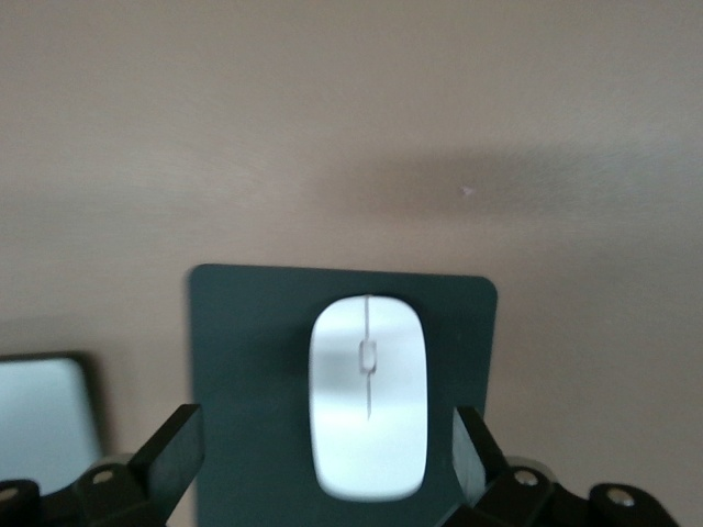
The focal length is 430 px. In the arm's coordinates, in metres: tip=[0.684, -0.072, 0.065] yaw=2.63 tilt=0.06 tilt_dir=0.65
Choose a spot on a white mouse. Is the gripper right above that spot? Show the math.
White mouse: at (366, 413)
Where the gripper would land: (336, 381)
Offset right in the image ~ 0.014 m
Offset up in the image ~ -0.016 m
Image right, in the arm's axes = (cos(yaw), sin(yaw)) = (cos(2.63), sin(2.63)) = (-0.872, 0.490)
Image up, in the arm's axes = (-sin(yaw), cos(yaw)) = (-0.490, -0.872)
Move = offset right * image right + offset up * image up = 0.014 * (-0.872, 0.490) + (-0.016) * (-0.490, -0.872) = (-0.004, 0.021) m
Goal = tip + move = (0.684, -0.072) + (-0.004, 0.021) = (0.680, -0.051) m
Length of the move = sqrt((-0.004)**2 + 0.021**2) = 0.021 m
Lined up (within 0.02 m)? 0.021 >= 0.02, so no
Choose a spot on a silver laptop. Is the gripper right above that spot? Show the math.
Silver laptop: at (44, 422)
Where the gripper would land: (336, 381)
Offset right in the image ~ -0.160 m
Offset up in the image ~ -0.027 m
Image right, in the arm's axes = (cos(yaw), sin(yaw)) = (cos(2.63), sin(2.63)) = (-0.872, 0.490)
Image up, in the arm's axes = (-sin(yaw), cos(yaw)) = (-0.490, -0.872)
Move = offset right * image right + offset up * image up = -0.160 * (-0.872, 0.490) + (-0.027) * (-0.490, -0.872) = (0.153, -0.055) m
Goal = tip + move = (0.684, -0.072) + (0.153, -0.055) = (0.837, -0.127) m
Length of the move = sqrt(0.153**2 + (-0.055)**2) = 0.163 m
Lined up (within 0.02 m)? 0.163 >= 0.02, so no
